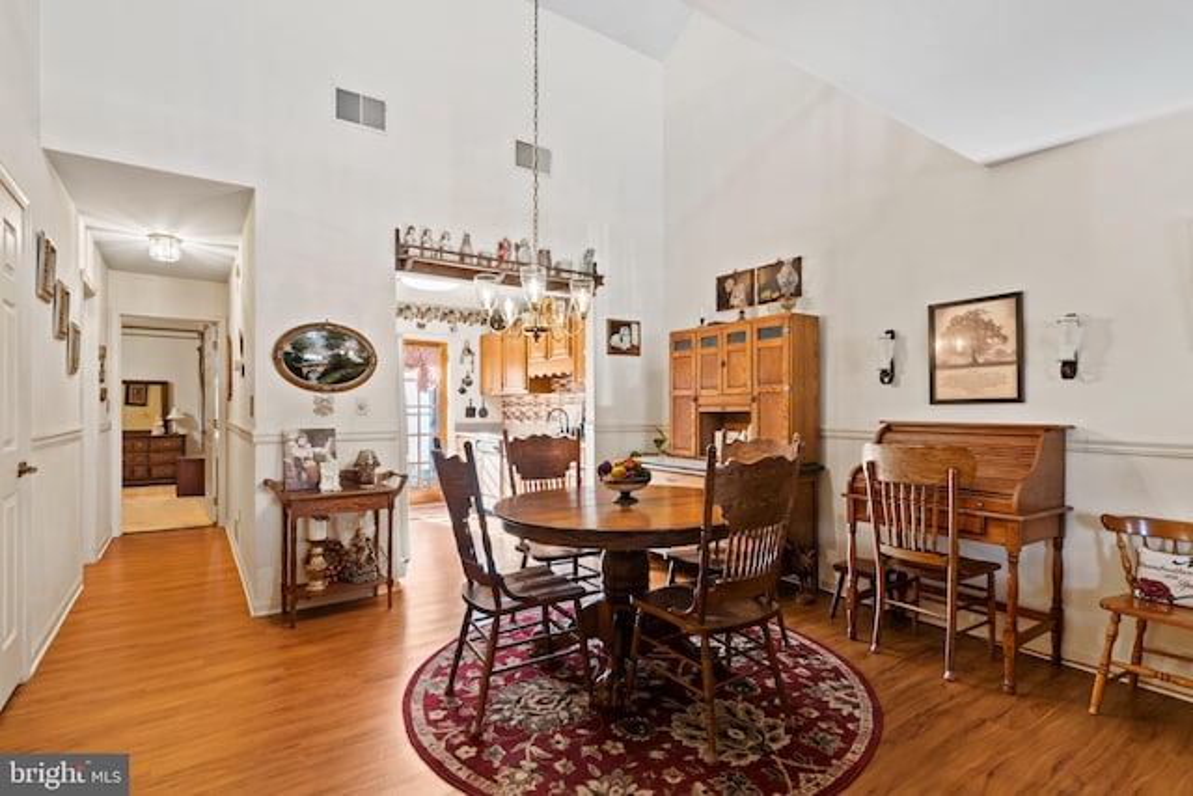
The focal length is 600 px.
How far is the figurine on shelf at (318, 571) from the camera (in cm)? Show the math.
Endpoints: (315, 545), (318, 592)
True size ≈ 29.0 cm
Apparent size = √((318 - 315)² + (592 - 545)²) = 47 px
Depth = focal length × true size / apparent size = 600 × 29.0 / 47 = 370.2 cm
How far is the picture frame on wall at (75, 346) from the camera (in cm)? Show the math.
Endpoints: (74, 323), (72, 376)
True size ≈ 34.4 cm
Apparent size = √((74 - 72)² + (376 - 323)²) = 53 px
Depth = focal length × true size / apparent size = 600 × 34.4 / 53 = 389.4 cm
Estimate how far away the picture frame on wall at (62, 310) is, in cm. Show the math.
Endpoints: (62, 281), (60, 340)
True size ≈ 35.0 cm
Apparent size = √((62 - 60)² + (340 - 281)²) = 59 px
Depth = focal length × true size / apparent size = 600 × 35.0 / 59 = 355.9 cm
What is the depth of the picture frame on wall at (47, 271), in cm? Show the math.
Endpoints: (44, 232), (42, 300)
True size ≈ 35.7 cm
Apparent size = √((44 - 42)² + (300 - 232)²) = 68 px
Depth = focal length × true size / apparent size = 600 × 35.7 / 68 = 315.0 cm
